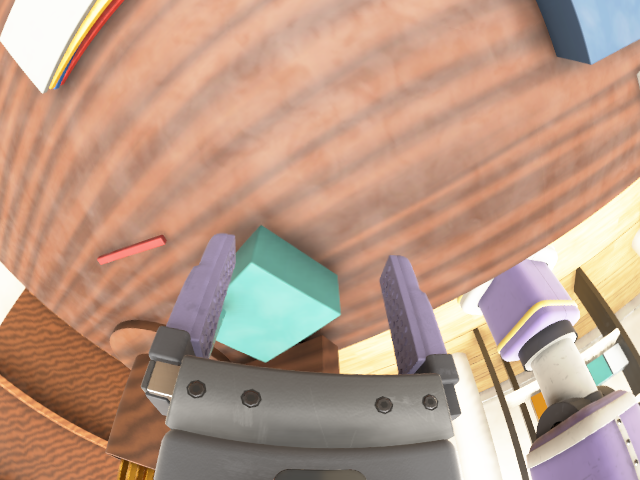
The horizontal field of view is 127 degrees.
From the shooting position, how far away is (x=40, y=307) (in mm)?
844

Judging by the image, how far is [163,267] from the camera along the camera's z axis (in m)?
0.33

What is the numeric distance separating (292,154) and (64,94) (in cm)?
25.8

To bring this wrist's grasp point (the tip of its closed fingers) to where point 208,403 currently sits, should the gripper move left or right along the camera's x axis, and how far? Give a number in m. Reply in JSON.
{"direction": "left", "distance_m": 0.021}

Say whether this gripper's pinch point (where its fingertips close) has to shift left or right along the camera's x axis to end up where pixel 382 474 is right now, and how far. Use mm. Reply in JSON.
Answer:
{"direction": "right", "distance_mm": 17}

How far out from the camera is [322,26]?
0.18 metres

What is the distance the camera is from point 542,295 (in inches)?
15.23

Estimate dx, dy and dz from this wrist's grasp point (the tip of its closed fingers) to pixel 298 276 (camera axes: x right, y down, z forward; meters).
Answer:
(-0.017, 0.027, 0.149)

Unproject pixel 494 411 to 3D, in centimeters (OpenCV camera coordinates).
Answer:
(193.7, 190.3, 239.2)

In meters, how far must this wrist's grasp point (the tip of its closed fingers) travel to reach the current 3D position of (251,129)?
0.16

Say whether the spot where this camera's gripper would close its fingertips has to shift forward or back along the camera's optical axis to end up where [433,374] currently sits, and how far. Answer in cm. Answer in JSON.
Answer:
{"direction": "back", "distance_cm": 6.1}

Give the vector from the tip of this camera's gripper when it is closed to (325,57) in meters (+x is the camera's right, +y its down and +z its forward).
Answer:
(0.008, -0.153, 0.066)

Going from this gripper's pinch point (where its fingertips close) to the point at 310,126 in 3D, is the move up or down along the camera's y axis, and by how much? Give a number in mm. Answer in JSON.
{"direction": "up", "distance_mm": 105}

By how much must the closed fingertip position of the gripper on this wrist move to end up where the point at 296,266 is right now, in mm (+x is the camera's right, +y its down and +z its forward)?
(-20, 18, 158)

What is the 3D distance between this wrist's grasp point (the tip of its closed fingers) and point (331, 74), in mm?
161

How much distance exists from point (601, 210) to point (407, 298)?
2021 mm

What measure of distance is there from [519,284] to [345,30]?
1.574 feet

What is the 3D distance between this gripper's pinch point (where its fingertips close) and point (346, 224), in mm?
168

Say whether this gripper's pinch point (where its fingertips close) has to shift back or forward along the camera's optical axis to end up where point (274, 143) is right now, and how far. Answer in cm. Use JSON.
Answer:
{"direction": "forward", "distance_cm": 11.1}

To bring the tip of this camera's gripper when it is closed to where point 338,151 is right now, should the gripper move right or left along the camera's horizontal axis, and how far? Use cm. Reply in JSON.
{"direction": "right", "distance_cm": 2.0}
